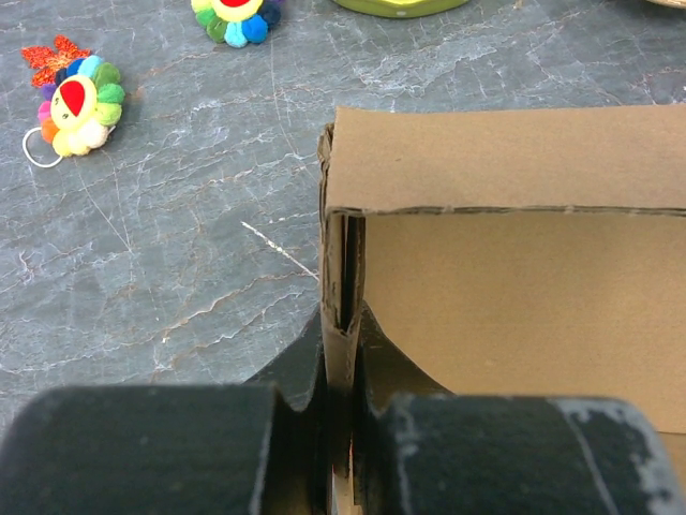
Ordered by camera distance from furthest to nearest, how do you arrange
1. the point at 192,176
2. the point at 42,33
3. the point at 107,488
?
the point at 42,33
the point at 192,176
the point at 107,488

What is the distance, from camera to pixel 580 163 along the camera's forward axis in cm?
8.7

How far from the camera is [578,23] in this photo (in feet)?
0.964

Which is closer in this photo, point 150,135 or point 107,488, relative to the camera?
point 107,488

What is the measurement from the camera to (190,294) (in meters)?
0.261

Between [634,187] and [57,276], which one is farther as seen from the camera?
[57,276]

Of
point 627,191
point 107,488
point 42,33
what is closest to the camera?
point 107,488

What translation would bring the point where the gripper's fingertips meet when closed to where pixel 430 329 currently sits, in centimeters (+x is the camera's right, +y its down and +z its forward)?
(4.0, 1.4, 4.7)

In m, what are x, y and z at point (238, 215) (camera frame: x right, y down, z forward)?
(-0.072, -0.028, 0.273)

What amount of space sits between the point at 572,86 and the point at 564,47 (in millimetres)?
32

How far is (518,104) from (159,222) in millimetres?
251

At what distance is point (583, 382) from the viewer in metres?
0.204

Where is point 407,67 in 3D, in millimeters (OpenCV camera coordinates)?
(41, -135, 294)

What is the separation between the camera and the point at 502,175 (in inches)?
3.32

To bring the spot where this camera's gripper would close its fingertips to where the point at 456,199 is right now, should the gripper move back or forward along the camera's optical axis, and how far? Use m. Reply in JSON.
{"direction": "back", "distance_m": 0.071}

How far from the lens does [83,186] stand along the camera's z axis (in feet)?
0.944

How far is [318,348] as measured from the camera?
9.9 centimetres

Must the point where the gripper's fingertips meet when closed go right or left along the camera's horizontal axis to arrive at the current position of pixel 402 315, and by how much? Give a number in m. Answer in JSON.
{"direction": "right", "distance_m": 0.026}

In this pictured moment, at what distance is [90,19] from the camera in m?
0.328

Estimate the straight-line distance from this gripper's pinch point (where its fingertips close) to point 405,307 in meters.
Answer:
0.052

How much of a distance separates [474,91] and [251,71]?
0.159 metres

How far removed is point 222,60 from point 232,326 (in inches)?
7.71

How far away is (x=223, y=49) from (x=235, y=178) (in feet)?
0.352

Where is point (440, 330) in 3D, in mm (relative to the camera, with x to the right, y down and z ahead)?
(42, 34, 196)

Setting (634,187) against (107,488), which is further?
(634,187)

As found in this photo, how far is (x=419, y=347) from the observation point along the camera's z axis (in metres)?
0.199

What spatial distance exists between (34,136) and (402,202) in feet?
1.105
